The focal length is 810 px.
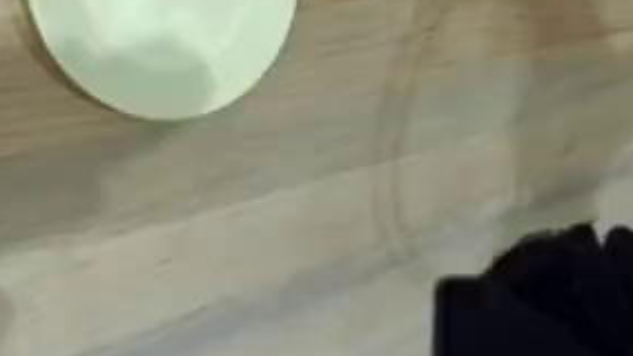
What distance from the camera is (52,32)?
30.4cm

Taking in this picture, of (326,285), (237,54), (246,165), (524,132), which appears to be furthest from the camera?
(524,132)

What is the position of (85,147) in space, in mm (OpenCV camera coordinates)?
(-88, -11, 326)

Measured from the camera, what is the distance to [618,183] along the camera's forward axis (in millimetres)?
603

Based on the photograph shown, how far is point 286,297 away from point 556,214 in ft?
0.775

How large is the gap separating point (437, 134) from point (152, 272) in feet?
0.594

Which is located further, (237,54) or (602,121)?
(602,121)

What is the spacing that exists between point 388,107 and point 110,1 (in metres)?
0.161

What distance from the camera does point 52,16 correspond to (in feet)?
0.994

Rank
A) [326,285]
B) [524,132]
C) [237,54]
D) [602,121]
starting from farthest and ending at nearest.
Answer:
[602,121] > [524,132] > [326,285] > [237,54]

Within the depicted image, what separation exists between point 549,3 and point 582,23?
43 mm

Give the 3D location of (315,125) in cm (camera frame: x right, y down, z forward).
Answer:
(0.0, -2.5, 39.6)

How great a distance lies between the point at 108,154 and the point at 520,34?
0.868 feet

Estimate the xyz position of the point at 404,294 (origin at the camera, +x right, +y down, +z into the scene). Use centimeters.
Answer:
(5.2, 6.9, 47.1)

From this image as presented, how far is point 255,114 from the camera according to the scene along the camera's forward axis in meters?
0.372

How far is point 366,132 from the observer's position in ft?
1.375

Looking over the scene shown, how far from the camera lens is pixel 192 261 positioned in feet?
1.216

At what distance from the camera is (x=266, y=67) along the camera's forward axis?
0.358 metres

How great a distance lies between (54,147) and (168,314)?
0.310ft

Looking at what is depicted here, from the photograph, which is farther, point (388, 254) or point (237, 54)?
point (388, 254)

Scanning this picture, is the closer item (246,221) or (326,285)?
(246,221)

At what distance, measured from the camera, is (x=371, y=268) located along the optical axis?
0.446 m

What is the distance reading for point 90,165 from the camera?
0.329 metres
